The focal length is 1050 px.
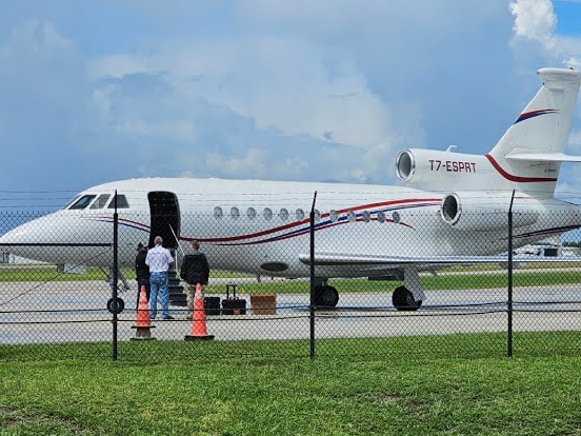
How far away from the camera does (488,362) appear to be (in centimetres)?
1419

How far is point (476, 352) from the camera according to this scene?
1570cm

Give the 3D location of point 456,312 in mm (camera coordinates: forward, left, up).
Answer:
(27190, -4312, -2451)

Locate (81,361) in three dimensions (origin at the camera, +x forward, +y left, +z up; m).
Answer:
(14.48, 2.89, -1.99)

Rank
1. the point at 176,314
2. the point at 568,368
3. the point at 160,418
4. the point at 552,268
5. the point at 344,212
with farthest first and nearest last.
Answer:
the point at 552,268 → the point at 344,212 → the point at 176,314 → the point at 568,368 → the point at 160,418

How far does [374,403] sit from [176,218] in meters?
15.1

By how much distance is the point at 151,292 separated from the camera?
2160 cm

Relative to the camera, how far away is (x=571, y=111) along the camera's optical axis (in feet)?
109

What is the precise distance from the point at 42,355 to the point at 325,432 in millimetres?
6335

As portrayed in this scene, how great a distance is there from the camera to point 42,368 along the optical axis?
45.3 ft

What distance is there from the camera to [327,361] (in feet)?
46.4

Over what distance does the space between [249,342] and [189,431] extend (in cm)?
653

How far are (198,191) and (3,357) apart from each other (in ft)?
38.7

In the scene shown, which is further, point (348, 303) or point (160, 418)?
point (348, 303)

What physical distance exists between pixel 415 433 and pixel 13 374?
530cm

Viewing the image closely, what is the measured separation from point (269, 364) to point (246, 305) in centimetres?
1337

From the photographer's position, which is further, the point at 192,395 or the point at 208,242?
the point at 208,242

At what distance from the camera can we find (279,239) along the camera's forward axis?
27437 mm

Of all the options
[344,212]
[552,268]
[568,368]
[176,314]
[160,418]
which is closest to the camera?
[160,418]

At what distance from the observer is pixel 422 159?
3012 cm

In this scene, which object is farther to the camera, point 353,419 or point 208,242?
point 208,242

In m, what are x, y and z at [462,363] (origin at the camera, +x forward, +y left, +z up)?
(13.99, -2.30, -1.95)

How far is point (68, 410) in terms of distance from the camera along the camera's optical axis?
10.9 m
